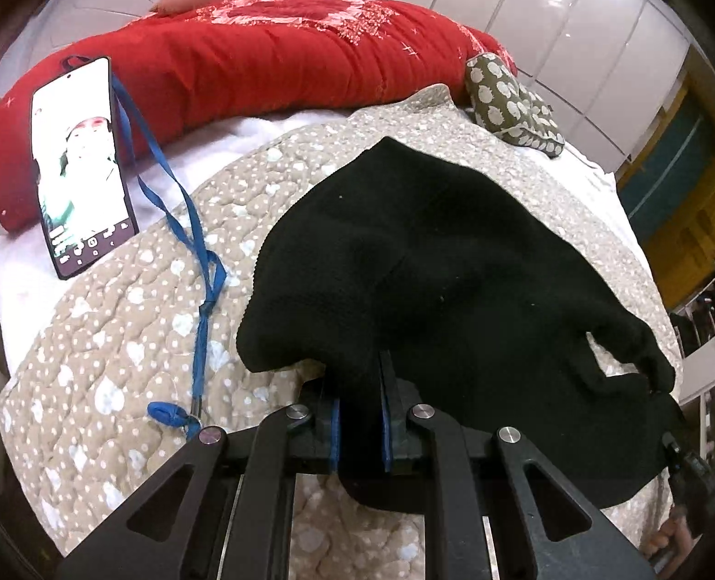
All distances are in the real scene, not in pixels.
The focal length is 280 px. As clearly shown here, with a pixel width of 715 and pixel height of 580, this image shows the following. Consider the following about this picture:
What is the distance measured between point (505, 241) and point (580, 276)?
4.42 inches

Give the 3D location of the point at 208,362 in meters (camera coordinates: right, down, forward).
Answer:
(-0.073, 0.035, 0.122)

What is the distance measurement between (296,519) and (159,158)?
9.73 inches

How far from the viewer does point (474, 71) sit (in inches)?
17.16

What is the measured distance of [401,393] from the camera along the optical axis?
87mm

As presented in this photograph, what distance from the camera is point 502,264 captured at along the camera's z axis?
0.18 meters

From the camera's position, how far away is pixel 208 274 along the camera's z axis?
0.14 meters

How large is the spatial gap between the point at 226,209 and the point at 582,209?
0.64 meters

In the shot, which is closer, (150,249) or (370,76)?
(150,249)

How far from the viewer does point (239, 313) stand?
144 mm

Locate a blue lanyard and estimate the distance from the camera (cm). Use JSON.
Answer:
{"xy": [196, 249], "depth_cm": 15.2}

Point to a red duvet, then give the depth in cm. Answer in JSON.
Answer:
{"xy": [269, 61], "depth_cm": 20.2}

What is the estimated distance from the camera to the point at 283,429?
0.07 meters

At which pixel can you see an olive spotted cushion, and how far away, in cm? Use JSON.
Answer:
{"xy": [512, 103], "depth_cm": 42.7}

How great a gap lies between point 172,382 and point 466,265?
177mm

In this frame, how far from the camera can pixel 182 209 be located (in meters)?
0.17

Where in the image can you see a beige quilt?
(109, 359)

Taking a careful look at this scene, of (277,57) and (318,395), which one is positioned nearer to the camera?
(318,395)

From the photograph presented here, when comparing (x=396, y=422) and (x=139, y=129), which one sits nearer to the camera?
(x=396, y=422)

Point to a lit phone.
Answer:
[81, 167]

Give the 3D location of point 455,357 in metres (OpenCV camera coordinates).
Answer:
(0.055, 0.037, 0.148)

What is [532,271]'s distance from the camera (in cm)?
18.8
